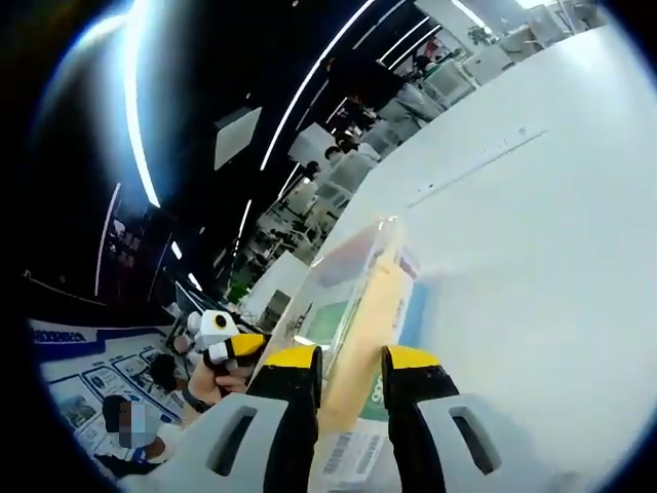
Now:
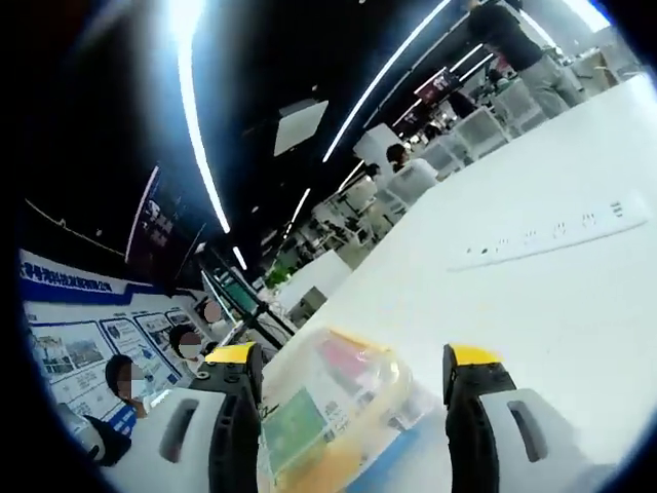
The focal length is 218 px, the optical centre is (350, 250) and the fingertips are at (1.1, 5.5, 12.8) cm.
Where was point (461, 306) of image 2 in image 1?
[423, 223]
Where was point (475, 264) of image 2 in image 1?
[426, 195]
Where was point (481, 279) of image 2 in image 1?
[434, 201]
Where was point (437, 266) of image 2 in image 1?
[398, 208]
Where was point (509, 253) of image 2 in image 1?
[451, 179]
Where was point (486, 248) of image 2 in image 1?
[432, 183]
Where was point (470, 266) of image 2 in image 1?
[423, 198]
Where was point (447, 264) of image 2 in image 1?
[405, 204]
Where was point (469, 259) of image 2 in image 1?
[421, 195]
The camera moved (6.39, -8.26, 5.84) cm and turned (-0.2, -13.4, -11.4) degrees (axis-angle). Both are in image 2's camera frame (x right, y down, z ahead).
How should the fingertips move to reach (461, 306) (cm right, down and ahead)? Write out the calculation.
Same point in image 1: (423, 223)
Lens distortion: too large to triangulate
Estimated depth ≈ 22.9 cm
Right of the camera ≈ 13.2 cm
Down from the camera ≈ 6.7 cm
Offset = (right, down, depth) − fingertips = (13.2, 6.7, 22.9) − (1.1, 5.5, 12.8) = (12.1, 1.2, 10.1) cm
If I closed now, would that point be between the fingertips? no
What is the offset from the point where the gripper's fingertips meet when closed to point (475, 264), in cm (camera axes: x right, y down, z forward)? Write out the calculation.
Same point in image 1: (426, 195)
Lens distortion: too large to triangulate
Estimated depth ≈ 26.7 cm
Right of the camera ≈ 17.5 cm
Down from the camera ≈ 2.0 cm
Offset = (right, down, depth) − fingertips = (17.5, 2.0, 26.7) − (1.1, 5.5, 12.8) = (16.4, -3.5, 13.9) cm
If I closed now, would that point be between the fingertips? no
